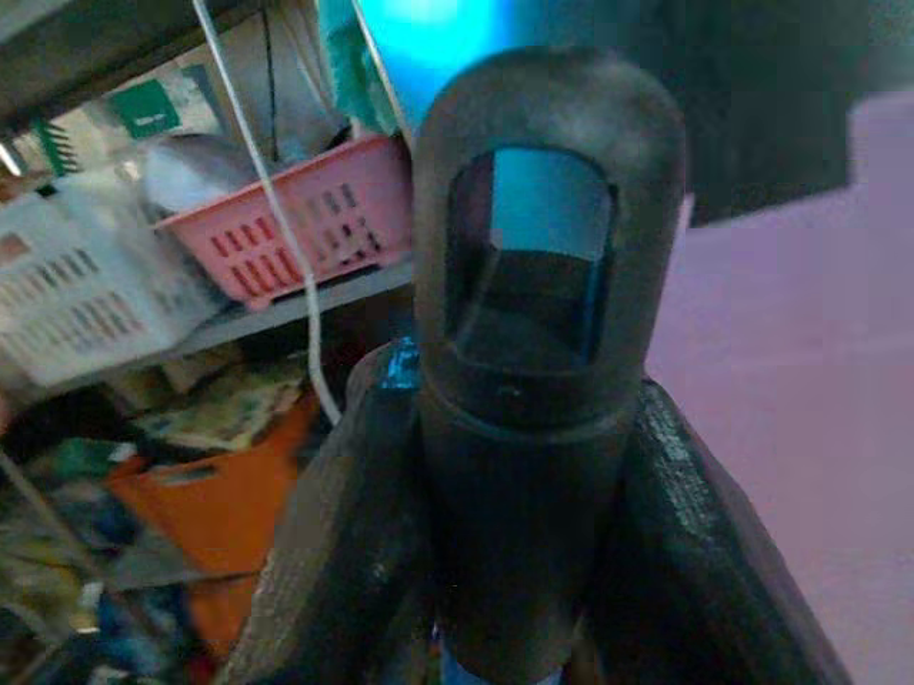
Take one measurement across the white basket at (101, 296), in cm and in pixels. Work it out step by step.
True span ≈ 20.1 cm
Opposite edges: (62, 178), (123, 361)
Span in pixels = √((123 - 62)² + (361 - 178)²) = 193 px
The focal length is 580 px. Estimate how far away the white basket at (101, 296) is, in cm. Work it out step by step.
Distance = focal length · true span / span in pixels = 580 · 20.1 / 193 = 60.4 cm
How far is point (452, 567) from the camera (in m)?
0.069
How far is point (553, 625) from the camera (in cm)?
7.1
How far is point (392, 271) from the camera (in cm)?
56.3
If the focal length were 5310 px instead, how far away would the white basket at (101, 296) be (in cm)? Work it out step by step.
Distance = focal length · true span / span in pixels = 5310 · 20.1 / 193 = 553.0 cm
